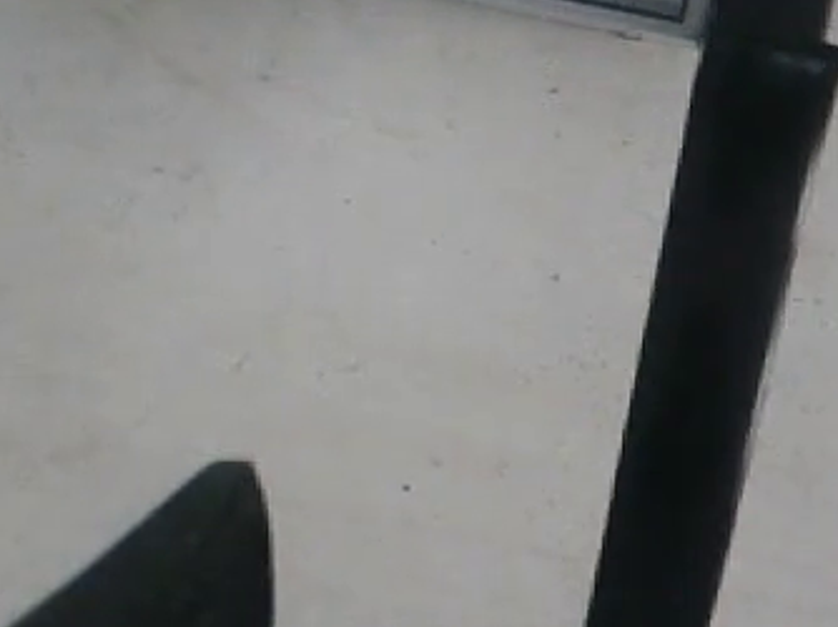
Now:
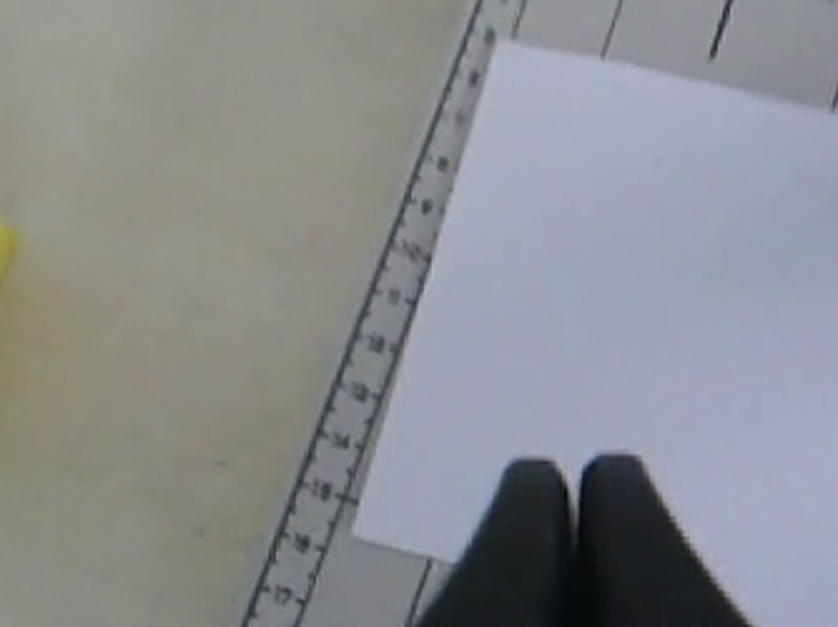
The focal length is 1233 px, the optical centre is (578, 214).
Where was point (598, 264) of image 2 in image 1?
out of view
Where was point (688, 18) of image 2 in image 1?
out of view
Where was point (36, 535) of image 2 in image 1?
out of view
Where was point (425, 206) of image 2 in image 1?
out of view
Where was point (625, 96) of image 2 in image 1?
out of view
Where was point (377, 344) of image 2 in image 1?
out of view
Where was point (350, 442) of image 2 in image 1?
out of view
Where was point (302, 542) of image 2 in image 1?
out of view
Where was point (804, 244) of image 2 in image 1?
out of view
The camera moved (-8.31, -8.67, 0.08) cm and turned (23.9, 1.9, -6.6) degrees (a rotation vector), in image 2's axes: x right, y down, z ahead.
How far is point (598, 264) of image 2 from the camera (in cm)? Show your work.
Match in image 1: out of view, so can't triangulate
Depth ≈ 25.8 cm
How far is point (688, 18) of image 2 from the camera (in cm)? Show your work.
Match in image 1: out of view, so can't triangulate
Depth ≈ 27.3 cm
